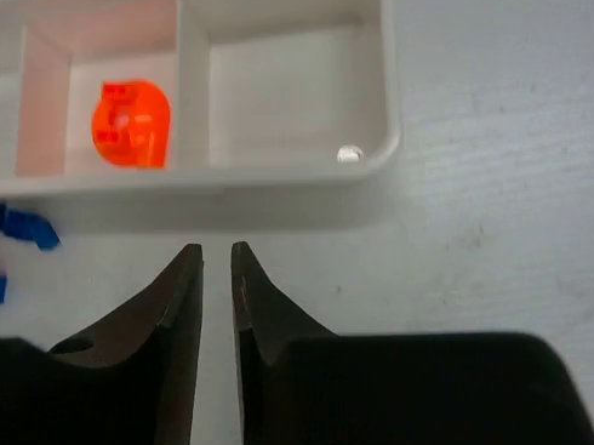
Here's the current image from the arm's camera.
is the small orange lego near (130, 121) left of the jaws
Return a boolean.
true

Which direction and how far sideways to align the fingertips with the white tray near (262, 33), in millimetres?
20 millimetres to the right

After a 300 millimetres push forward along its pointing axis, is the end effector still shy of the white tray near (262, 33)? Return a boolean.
false

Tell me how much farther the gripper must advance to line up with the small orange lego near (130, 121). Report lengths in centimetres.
approx. 9.9 centimetres

